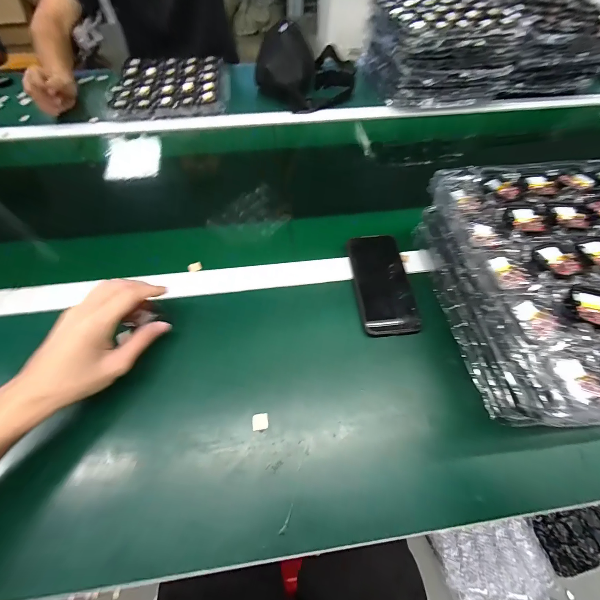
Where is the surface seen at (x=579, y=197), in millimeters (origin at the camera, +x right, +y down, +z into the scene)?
(340, -124, 346)

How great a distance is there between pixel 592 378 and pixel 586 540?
40.20 inches

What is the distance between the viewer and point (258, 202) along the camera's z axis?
3.786 feet

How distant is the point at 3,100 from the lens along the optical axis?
2.275 feet

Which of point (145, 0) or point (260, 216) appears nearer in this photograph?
point (145, 0)

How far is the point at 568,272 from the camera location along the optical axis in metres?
0.283

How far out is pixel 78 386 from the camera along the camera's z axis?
0.909 feet

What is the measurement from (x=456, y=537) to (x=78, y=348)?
1034mm

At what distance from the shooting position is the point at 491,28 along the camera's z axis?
23.00 inches

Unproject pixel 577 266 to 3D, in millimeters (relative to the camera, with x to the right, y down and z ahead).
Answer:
(280, -33, 287)

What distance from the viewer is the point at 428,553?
0.821 m

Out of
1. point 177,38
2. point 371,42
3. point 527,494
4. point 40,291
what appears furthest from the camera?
point 177,38

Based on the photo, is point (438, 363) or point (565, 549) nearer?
point (438, 363)

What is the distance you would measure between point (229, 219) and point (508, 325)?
3.371ft

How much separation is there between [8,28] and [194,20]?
1.983 feet

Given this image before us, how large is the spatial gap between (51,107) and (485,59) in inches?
37.62

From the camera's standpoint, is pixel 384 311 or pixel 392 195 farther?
pixel 392 195

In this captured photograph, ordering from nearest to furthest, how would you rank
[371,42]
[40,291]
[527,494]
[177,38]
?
[527,494]
[40,291]
[371,42]
[177,38]

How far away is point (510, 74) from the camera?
0.663m

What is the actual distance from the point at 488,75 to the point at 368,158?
0.328 m

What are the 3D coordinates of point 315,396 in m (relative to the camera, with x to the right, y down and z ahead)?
(0.021, 0.132, 0.389)

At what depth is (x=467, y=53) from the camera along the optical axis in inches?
24.17

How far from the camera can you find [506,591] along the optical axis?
2.428 ft
